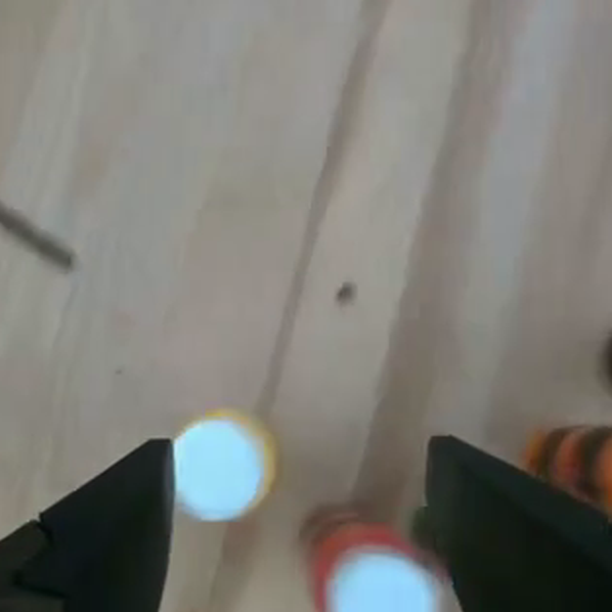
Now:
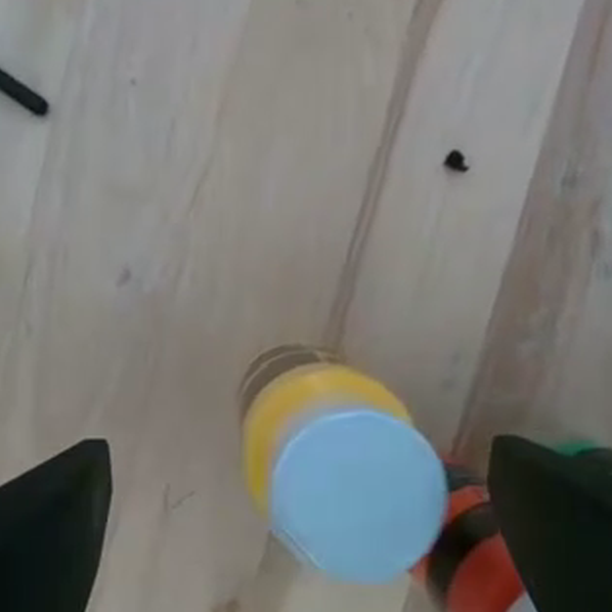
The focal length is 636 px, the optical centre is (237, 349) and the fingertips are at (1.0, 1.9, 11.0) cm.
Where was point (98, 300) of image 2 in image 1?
[99, 391]
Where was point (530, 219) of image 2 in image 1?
[399, 336]
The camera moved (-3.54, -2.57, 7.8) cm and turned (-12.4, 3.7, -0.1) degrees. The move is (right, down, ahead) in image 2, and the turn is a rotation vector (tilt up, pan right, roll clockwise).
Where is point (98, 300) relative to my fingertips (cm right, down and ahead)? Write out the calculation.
Match in image 1: (99, 391)
Lens distortion: small
Corrected for the turn = (99, 391) rotated by (12.4, -3.7, 0.1) degrees = (54, 252)
Shift in y = 252 - 300 = -48 px
Pixels from centre = 252 - 349 = -97 px
Depth = (focal length * move down - pixels from centre * move ahead) / shift = (636 * (-2.57) - (-97) * 7.8) / (-48) = (-1634.52 - (-756.6)) / (-48) = -877.92 / (-48) = 18.3 cm
Right of the camera = (x - centre x) * depth / focal length = (98 - 237) * 18.3 / 636 = -4.0 cm
Down from the camera = (y - centre y) * depth / focal length = (300 - 349) * 18.3 / 636 = -1.4 cm
From the fingertips = (right, down, depth) - fingertips = (-4.0, -1.4, 18.3) - (1.0, 1.9, 11.0) = (-5.0, -3.3, 7.3) cm
Is that point where the fingertips would close? no
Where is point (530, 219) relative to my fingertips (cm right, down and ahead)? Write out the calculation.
Match in image 1: (399, 336)
Lens distortion: small
Corrected for the turn = (399, 336) rotated by (12.4, -3.7, 0.1) degrees = (360, 197)
Shift in x = 360 - 530 = -170 px
Pixels from centre = 360 - 237 = 123 px
Depth = (focal length * move right - pixels from centre * move ahead) / shift = (636 * (-3.54) - 123 * 7.8) / (-170) = (-2251.44 - 959.4) / (-170) = -3210.84 / (-170) = 18.9 cm
Right of the camera = (x - centre x) * depth / focal length = (530 - 237) * 18.9 / 636 = 8.7 cm
Down from the camera = (y - centre y) * depth / focal length = (219 - 349) * 18.9 / 636 = -3.9 cm
From the fingertips = (right, down, depth) - fingertips = (8.7, -3.9, 18.9) - (1.0, 1.9, 11.0) = (7.7, -5.8, 7.9) cm
Is that point where the fingertips would close? no
